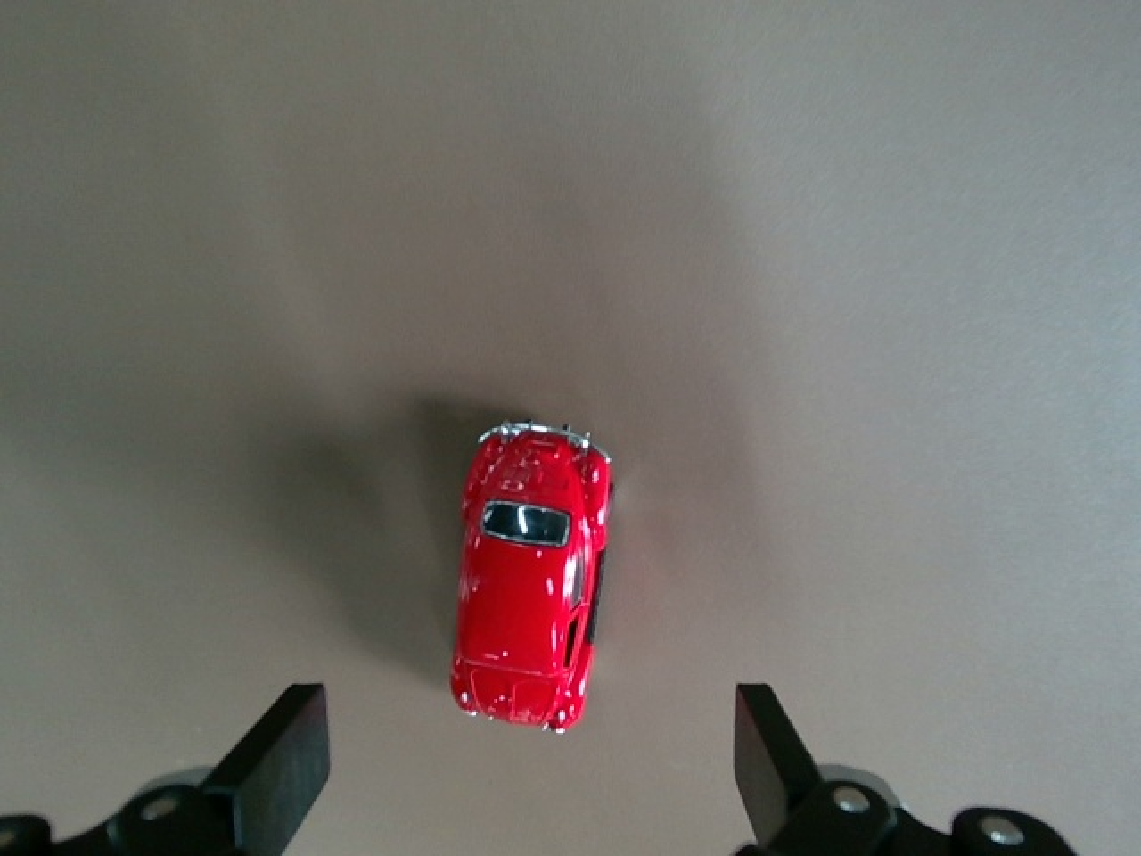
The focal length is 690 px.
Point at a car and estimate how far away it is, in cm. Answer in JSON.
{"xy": [537, 489], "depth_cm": 19.9}
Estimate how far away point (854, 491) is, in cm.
20.8
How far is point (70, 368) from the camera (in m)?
0.231
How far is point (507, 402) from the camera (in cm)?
21.5
